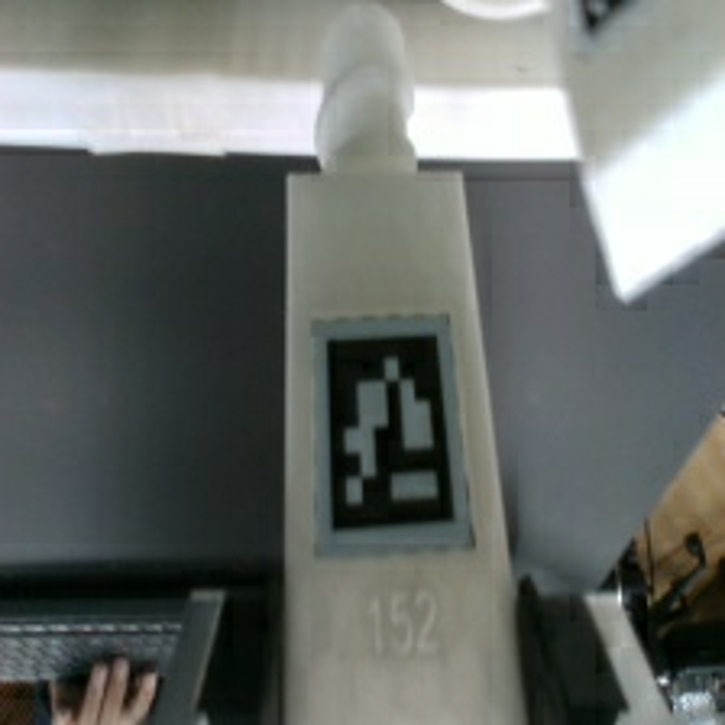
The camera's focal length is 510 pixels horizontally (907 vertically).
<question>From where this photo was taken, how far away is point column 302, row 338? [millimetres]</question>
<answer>About 85 mm</answer>
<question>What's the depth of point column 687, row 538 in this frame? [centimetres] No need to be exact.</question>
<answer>About 220 cm</answer>
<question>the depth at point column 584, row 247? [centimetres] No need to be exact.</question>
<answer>About 27 cm</answer>
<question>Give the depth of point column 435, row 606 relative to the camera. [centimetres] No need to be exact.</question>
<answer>About 7 cm</answer>
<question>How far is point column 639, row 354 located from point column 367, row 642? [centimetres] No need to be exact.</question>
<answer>About 30 cm</answer>
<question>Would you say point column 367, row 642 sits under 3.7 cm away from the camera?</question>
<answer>No</answer>
